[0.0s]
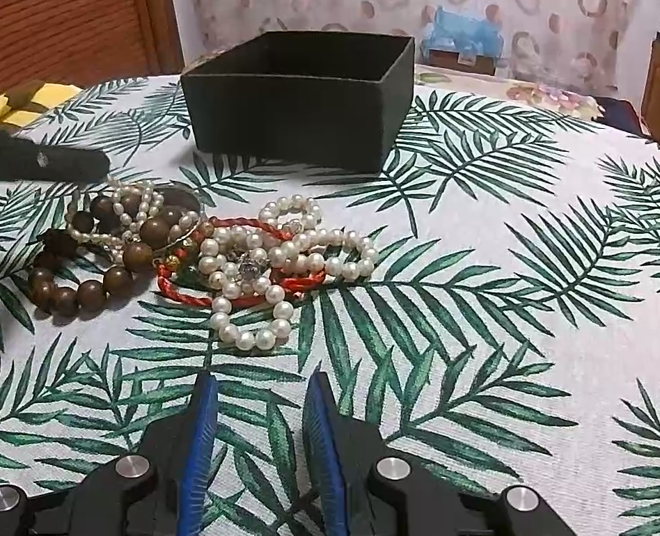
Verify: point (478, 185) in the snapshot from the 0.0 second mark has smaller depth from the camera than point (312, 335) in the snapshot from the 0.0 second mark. no
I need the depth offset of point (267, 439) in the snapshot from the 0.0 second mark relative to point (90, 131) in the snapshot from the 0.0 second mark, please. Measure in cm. approximately -20.4 centimeters
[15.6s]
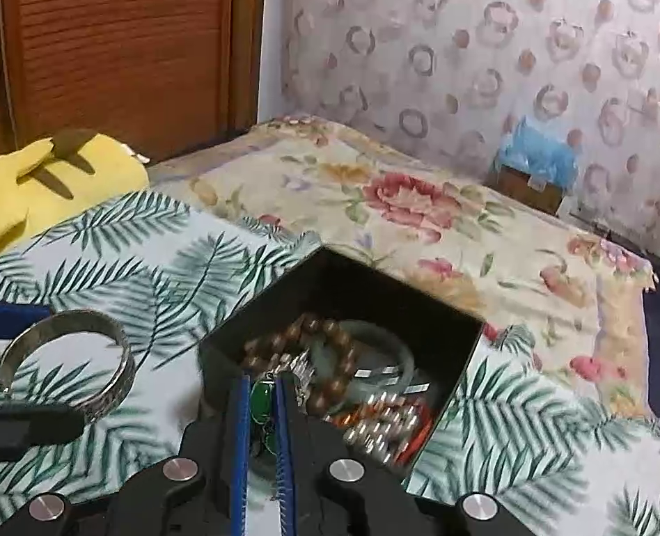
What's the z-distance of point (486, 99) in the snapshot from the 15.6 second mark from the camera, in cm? approximately 180.9 centimeters
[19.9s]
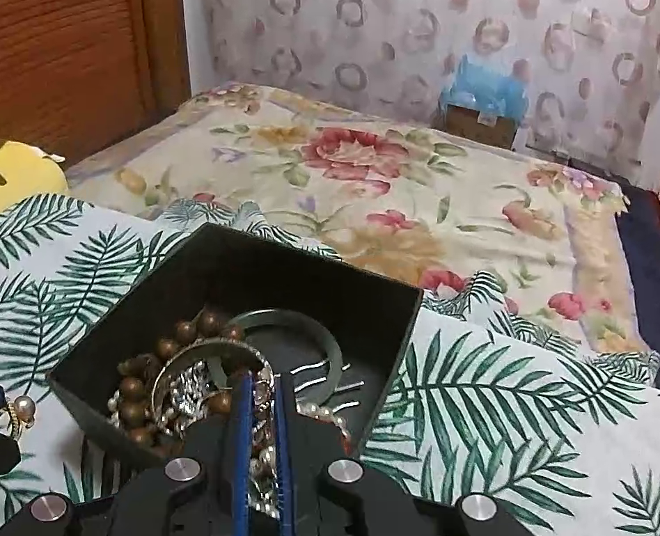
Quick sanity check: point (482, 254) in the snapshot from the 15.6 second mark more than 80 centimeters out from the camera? yes
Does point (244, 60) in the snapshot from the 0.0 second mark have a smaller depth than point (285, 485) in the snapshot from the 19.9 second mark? no
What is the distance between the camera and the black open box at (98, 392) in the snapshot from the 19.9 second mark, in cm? approximately 18.2 centimeters
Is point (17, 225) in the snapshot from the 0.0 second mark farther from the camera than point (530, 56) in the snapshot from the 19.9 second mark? no
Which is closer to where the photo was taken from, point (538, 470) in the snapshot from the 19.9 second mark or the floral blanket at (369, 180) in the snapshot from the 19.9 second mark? point (538, 470) in the snapshot from the 19.9 second mark
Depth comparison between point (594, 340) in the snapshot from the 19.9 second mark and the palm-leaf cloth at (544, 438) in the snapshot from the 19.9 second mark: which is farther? point (594, 340) in the snapshot from the 19.9 second mark
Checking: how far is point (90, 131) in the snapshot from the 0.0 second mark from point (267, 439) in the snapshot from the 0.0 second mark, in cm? approximately 33.8 centimeters
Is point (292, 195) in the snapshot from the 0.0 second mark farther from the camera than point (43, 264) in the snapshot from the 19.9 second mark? no
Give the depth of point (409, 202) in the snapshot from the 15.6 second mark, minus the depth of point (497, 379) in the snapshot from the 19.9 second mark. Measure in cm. 91.8 centimeters
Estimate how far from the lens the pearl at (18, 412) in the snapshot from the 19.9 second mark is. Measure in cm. approximately 11.6 centimeters
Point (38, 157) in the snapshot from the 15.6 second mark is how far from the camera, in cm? approximately 58.1 centimeters
